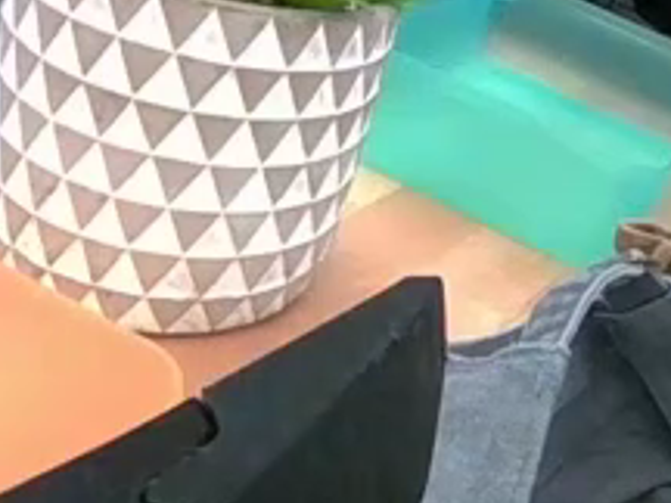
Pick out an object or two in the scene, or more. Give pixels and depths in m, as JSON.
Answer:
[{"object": "blue-grey cap", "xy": [619, 479], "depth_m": 0.320}]

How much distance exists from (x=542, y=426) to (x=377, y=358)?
137mm

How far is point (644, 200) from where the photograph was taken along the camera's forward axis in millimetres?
472

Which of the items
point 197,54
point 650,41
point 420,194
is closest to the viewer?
point 197,54

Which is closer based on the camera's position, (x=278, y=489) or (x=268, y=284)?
(x=278, y=489)

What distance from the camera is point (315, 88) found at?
0.346 meters

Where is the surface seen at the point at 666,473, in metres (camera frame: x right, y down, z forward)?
(0.108, 0.074, 0.325)

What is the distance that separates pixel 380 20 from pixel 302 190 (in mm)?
66

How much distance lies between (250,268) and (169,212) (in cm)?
3.8

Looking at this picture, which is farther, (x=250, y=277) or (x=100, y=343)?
(x=250, y=277)

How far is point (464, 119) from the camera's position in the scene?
0.491 metres

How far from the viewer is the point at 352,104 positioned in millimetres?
365

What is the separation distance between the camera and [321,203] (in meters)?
0.383

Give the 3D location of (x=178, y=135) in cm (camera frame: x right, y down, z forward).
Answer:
(-4.7, -3.8, 34.0)

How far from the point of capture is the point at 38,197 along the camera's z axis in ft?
1.203

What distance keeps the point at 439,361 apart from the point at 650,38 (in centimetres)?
63.1

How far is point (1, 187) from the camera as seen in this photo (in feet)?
1.245

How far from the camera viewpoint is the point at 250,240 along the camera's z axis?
370 mm
